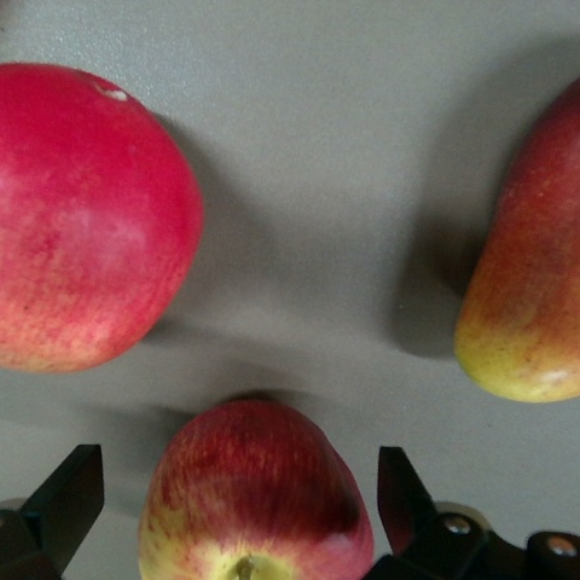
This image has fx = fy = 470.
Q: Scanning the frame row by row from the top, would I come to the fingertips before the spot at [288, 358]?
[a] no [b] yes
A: [a] no
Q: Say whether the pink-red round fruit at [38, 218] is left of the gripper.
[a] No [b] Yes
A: [b] Yes
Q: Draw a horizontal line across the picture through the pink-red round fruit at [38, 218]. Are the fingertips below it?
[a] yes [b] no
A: [a] yes
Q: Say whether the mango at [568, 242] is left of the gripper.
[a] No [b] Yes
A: [a] No
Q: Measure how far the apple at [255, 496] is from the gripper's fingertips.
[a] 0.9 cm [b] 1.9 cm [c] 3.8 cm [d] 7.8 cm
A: [c] 3.8 cm
